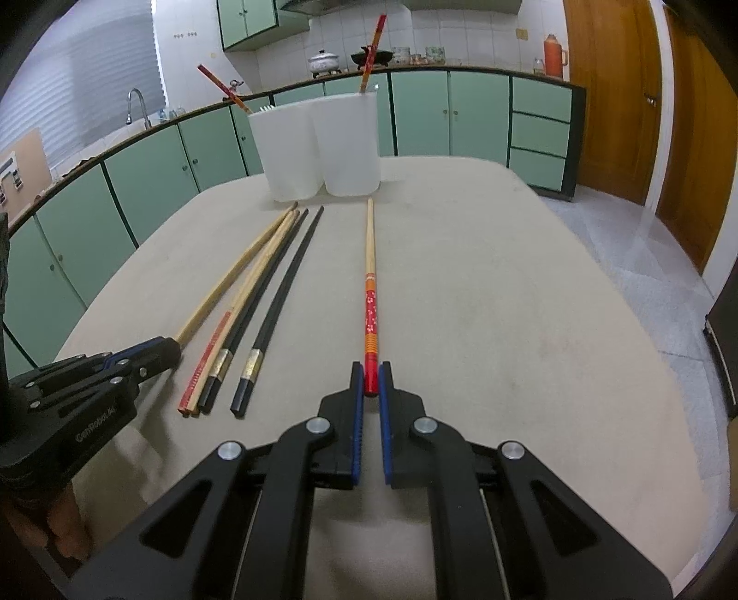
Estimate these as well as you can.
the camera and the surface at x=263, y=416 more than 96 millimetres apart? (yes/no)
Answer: Yes
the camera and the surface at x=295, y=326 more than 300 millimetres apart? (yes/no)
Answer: No
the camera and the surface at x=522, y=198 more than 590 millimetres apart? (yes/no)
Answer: No
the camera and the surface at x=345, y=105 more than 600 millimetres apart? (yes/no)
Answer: No
